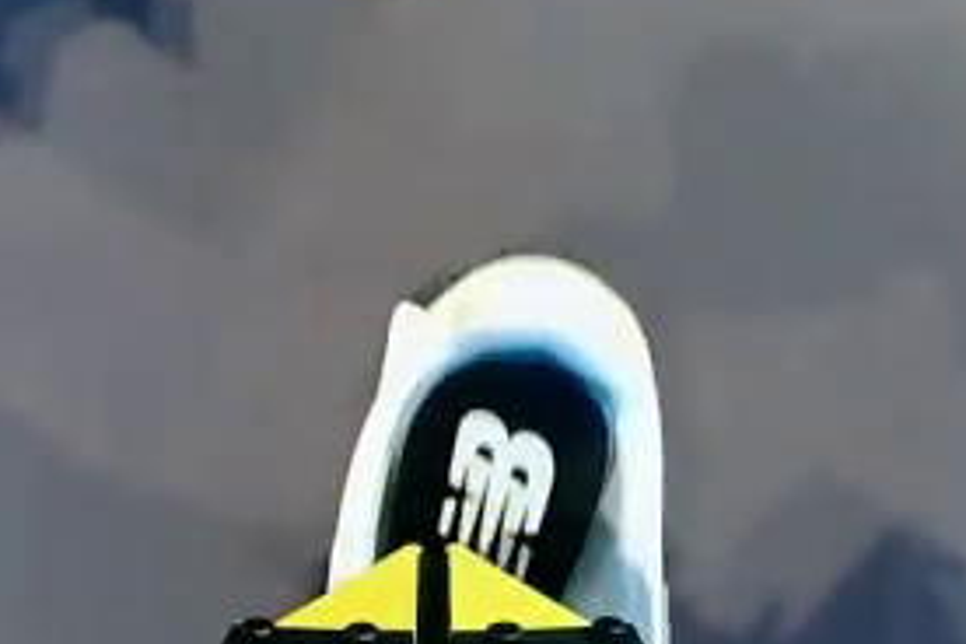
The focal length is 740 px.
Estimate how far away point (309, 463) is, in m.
0.277
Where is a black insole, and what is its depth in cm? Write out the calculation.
Location: (502, 467)
Opposite edges: (403, 438), (603, 489)
Size in pixels = √((603 - 403)² + (489 - 438)²) = 206 px
Physical size ≈ 5.7 cm
Depth = focal length · physical size / size in pixels = 740 · 5.7 / 206 = 20.5 cm
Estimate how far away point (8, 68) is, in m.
0.314
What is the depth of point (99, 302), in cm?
29.0
